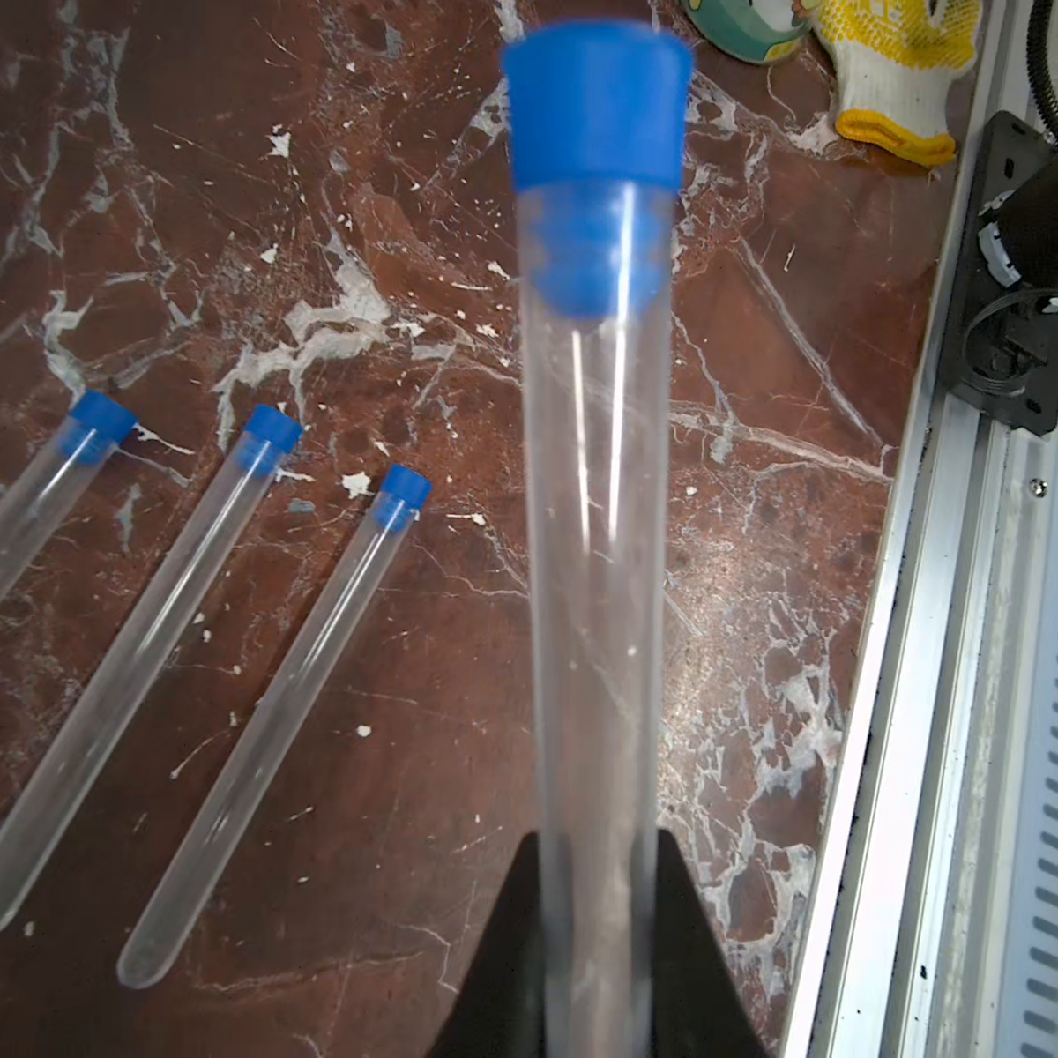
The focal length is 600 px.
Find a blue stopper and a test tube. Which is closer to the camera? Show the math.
Blue stopper: at (597, 78), depth ~ 5.0 cm
Test tube: at (85, 740), depth ~ 18.0 cm
Depths: 5.0 < 18.0
Answer: blue stopper
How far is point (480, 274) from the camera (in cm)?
25.8
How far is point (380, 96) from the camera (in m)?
0.267
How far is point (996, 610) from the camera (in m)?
0.288
